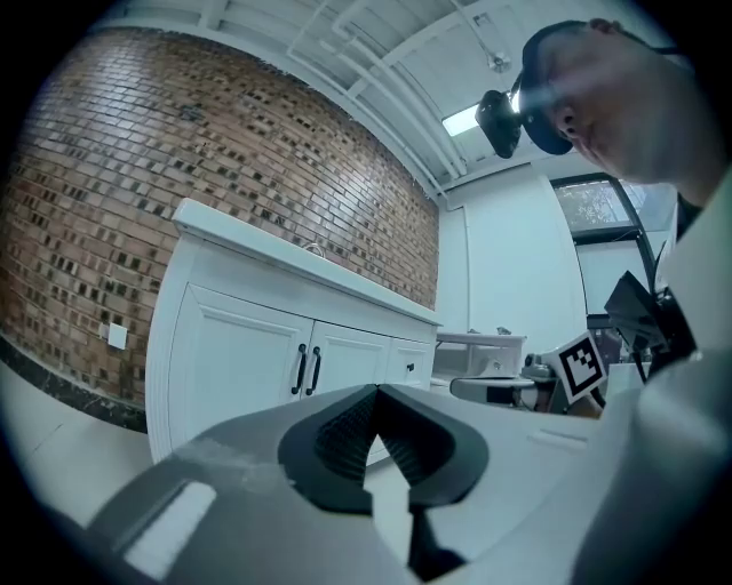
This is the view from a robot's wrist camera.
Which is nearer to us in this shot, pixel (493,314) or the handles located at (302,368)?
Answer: The handles located at (302,368)
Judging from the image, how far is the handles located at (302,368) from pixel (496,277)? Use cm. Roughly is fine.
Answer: 171 cm
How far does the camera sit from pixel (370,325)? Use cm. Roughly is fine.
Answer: 55 cm
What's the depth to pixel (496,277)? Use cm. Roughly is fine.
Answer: 138 cm
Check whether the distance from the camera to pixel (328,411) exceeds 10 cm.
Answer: No
